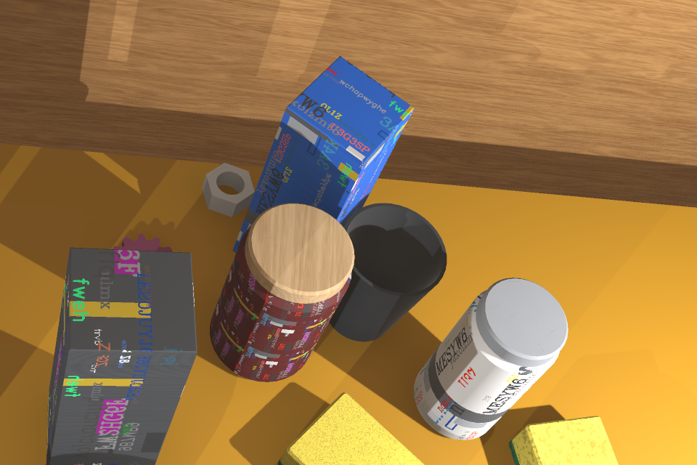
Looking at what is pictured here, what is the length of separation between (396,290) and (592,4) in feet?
1.263

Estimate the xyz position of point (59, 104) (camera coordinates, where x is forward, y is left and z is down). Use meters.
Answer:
(1.106, 0.303, -0.134)

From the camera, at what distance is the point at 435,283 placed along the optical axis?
81.8 centimetres

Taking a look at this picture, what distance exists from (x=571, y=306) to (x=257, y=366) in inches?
12.66

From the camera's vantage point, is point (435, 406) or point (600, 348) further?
point (600, 348)

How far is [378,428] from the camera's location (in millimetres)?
811

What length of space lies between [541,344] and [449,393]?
3.72 inches

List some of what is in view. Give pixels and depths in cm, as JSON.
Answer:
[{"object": "box", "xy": [330, 145], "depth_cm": 74.9}, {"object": "cup", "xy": [391, 265], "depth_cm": 89.3}]

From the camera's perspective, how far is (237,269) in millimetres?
758

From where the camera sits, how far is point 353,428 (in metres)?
0.805

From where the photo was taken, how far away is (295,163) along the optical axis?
782mm

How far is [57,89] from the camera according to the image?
1.086 meters

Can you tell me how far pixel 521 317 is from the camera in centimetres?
76.4

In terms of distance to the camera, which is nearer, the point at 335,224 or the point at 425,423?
the point at 335,224

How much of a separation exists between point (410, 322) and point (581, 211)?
0.797 ft

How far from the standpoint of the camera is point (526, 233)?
39.67 inches

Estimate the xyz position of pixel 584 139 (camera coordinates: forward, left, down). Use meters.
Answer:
(1.257, -0.282, -0.110)

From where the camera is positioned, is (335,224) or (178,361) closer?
(178,361)
